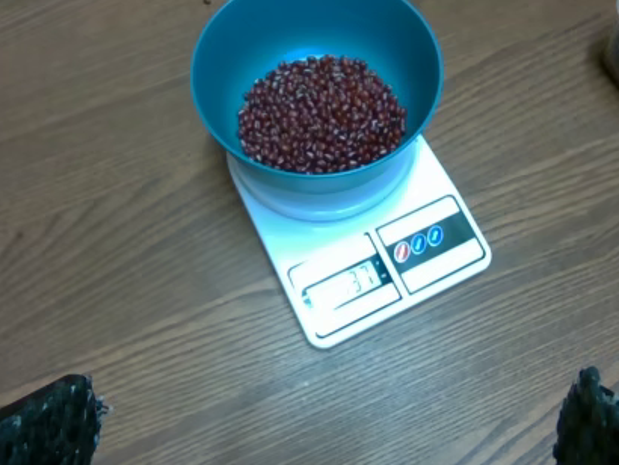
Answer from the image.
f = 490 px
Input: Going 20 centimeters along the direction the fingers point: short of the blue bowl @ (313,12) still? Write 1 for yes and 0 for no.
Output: 1
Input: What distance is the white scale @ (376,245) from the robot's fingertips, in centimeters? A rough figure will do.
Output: It measures 27 centimeters.
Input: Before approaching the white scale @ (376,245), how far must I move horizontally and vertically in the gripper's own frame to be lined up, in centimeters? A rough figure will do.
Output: You'd move 3 centimeters right and 10 centimeters down.
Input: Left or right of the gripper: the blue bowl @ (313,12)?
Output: My answer: left.
